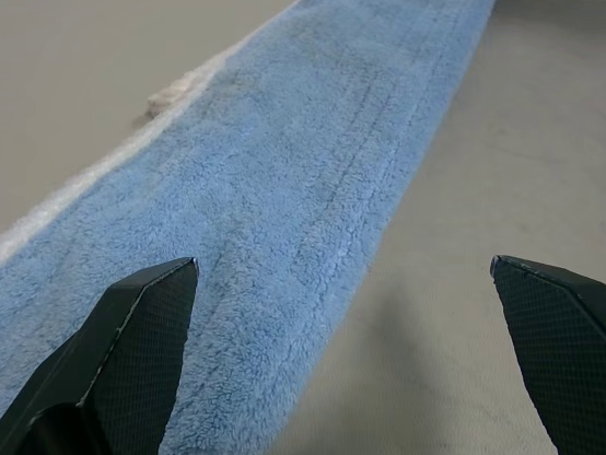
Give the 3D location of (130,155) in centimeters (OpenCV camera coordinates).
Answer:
(-6.0, -2.5, 15.0)

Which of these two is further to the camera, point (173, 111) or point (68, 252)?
point (173, 111)

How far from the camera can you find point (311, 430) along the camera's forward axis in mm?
110

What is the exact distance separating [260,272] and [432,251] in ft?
0.20

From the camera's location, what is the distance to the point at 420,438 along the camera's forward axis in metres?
0.11

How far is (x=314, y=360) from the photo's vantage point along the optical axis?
0.392ft

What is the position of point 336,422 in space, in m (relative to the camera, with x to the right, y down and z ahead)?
(0.009, 0.051, 0.112)

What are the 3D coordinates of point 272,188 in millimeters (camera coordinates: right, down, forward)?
(-10, -13, 140)

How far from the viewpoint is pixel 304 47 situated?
0.618ft

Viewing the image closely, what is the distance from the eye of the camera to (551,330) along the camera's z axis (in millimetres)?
78

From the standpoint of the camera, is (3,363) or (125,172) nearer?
(3,363)

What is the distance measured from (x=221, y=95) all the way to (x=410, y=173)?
0.08 m

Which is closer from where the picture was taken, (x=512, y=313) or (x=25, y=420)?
(x=25, y=420)

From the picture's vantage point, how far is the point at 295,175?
0.475 ft

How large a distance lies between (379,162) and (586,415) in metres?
0.10

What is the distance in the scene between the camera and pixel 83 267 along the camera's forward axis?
4.74 inches

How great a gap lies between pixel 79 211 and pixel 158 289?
0.229ft

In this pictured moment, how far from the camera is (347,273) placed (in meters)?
0.13

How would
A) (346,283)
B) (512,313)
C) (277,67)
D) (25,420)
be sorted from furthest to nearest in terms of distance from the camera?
(277,67) > (346,283) > (512,313) > (25,420)

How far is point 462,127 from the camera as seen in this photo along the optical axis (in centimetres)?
18.5

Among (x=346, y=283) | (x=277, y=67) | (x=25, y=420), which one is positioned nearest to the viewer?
(x=25, y=420)

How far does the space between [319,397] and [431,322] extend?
41mm

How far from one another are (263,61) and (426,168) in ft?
0.27
